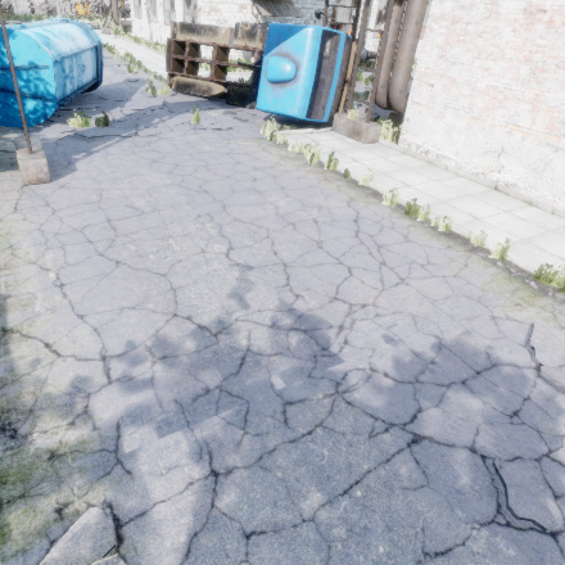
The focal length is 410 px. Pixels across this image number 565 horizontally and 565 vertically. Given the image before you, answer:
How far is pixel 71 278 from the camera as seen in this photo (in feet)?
20.1

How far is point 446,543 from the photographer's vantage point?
150 inches

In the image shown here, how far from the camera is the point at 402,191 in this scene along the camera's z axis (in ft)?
33.7

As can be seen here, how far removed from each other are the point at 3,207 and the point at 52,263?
2580 millimetres

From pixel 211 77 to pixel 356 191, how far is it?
10239mm

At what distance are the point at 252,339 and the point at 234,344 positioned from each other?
0.84 ft

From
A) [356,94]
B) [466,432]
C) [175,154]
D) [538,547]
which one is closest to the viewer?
[538,547]

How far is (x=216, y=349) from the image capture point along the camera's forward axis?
5.27m

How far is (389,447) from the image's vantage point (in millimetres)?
4471

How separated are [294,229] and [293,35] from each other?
8074 mm

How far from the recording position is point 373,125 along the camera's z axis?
43.4 feet

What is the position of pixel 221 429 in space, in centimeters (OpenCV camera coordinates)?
(-65, 150, 438)

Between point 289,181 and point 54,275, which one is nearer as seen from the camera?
point 54,275

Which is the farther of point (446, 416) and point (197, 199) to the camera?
point (197, 199)

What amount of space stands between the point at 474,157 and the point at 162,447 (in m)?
10.9

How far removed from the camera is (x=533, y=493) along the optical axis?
426 centimetres

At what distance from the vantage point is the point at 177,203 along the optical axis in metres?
8.56

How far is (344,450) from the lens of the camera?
438 cm

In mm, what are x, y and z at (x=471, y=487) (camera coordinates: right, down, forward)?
(1761, 1905, 4247)

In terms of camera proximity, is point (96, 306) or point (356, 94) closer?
point (96, 306)

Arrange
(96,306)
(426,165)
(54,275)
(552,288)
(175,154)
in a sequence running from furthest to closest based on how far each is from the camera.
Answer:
(426,165) > (175,154) > (552,288) > (54,275) > (96,306)

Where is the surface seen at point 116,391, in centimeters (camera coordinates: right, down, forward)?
(-187, 119, 459)

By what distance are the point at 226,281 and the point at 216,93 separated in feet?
43.9
